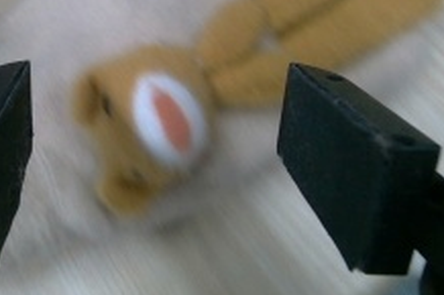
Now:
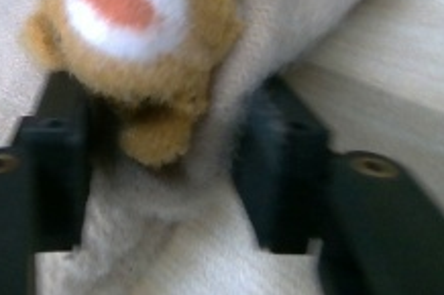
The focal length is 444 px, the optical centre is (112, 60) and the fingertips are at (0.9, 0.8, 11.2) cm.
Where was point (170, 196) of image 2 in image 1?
[102, 224]
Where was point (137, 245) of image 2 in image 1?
[55, 240]
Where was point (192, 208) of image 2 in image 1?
[111, 240]
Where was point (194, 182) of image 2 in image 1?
[120, 224]
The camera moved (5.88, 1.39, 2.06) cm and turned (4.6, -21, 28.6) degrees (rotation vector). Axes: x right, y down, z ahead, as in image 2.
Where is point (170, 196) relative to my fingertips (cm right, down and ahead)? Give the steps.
Same point in image 1: (102, 224)
Lens distortion: small
Without the rotation = (102, 224) rotated by (-4.6, 21, -28.6) degrees = (370, 222)
Shift in x = 370 - 170 = 200 px
Pixels from centre = 370 - 112 = 258 px
Depth = (focal length * move right - pixels from centre * move ahead) / shift = (444 * 5.88 - 258 * 2.06) / 200 = (2610.72 - 531.48) / 200 = 2079.24 / 200 = 10.4 cm
Right of the camera = (x - centre x) * depth / focal length = (170 - 112) * 10.4 / 444 = 1.4 cm
Down from the camera = (y - centre y) * depth / focal length = (196 - 60) * 10.4 / 444 = 3.2 cm
Offset = (right, down, depth) - fingertips = (1.4, 3.2, 10.4) - (0.9, 0.8, 11.2) = (0.5, 2.4, -0.8) cm
Between the fingers? no
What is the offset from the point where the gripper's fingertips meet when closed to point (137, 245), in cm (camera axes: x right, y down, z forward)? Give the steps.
Same point in image 1: (55, 240)
Lens distortion: small
Without the rotation = (55, 240) rotated by (-4.6, 21, -28.6) degrees = (328, 258)
Shift in x = 328 - 137 = 191 px
Pixels from centre = 328 - 112 = 216 px
Depth = (focal length * move right - pixels from centre * move ahead) / shift = (444 * 5.88 - 216 * 2.06) / 191 = (2610.72 - 444.96) / 191 = 2165.76 / 191 = 11.3 cm
Right of the camera = (x - centre x) * depth / focal length = (137 - 112) * 11.3 / 444 = 0.6 cm
Down from the camera = (y - centre y) * depth / focal length = (245 - 60) * 11.3 / 444 = 4.7 cm
Offset = (right, down, depth) - fingertips = (0.6, 4.7, 11.3) - (0.9, 0.8, 11.2) = (-0.3, 3.9, 0.1) cm
Between the fingers? no
